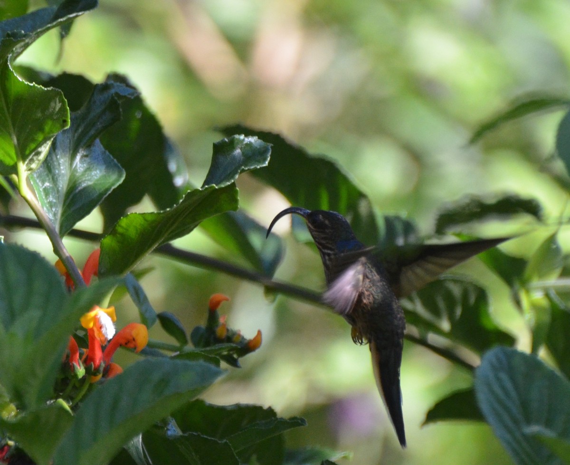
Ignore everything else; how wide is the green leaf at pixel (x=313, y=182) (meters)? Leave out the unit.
0.037
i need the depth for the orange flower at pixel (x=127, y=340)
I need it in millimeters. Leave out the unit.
390
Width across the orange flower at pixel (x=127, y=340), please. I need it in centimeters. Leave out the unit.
0.9
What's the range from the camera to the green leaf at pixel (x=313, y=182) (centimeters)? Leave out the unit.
53.0
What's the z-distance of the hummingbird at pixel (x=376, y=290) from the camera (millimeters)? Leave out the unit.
527
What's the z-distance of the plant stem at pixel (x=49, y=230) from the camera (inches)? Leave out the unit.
15.2
